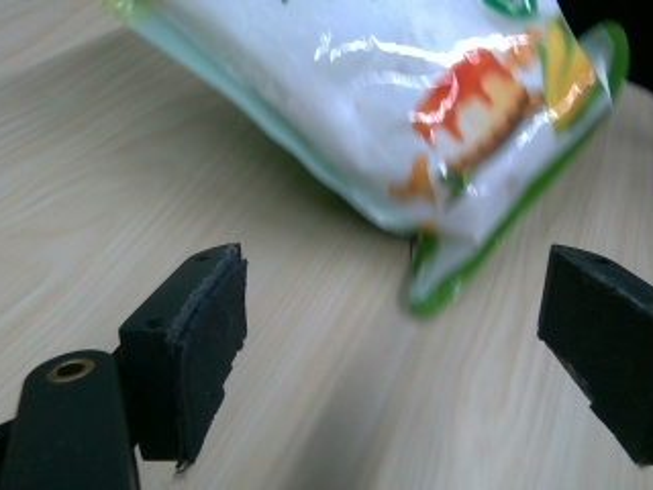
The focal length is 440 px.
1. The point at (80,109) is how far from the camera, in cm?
21.3 cm.
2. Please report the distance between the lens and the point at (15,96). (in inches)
8.3 in.
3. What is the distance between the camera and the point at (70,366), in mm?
69 mm.
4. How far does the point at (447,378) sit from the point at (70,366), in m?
0.125 m.
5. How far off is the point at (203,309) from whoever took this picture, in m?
0.077 m.
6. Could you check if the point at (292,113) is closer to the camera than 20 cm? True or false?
True.
